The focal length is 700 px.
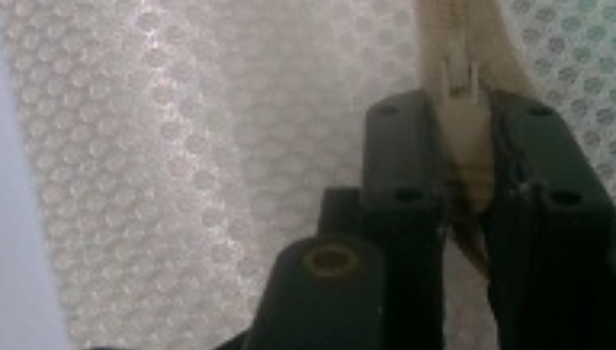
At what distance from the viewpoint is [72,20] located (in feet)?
0.431

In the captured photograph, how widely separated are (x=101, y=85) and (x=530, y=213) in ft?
0.288

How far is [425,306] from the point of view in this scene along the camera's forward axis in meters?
0.076

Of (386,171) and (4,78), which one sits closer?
(386,171)

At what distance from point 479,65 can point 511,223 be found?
0.093ft

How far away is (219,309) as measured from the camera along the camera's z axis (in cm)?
11.8

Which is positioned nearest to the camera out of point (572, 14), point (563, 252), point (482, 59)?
point (563, 252)

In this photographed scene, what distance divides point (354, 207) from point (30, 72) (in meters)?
0.079

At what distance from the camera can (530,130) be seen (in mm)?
85

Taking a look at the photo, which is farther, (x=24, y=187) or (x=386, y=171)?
(x=24, y=187)

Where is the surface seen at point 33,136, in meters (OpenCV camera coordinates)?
(-0.050, -0.007, 0.134)

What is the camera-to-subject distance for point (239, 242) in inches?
4.97

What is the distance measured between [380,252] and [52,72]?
0.283ft

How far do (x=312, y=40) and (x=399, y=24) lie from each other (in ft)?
0.074

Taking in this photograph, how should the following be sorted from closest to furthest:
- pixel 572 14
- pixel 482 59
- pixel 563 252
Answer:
pixel 563 252, pixel 482 59, pixel 572 14

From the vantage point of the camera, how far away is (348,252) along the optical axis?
7.2cm

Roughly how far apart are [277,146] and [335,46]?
0.069ft

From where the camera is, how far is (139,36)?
0.128 meters

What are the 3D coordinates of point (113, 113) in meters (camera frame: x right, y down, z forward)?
(-0.035, -0.011, 0.131)

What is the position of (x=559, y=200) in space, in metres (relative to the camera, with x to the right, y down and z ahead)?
(0.027, 0.003, 0.072)

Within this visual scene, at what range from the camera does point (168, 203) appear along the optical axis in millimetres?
130

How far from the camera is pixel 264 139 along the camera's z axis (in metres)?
0.128

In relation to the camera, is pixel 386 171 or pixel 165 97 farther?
pixel 165 97
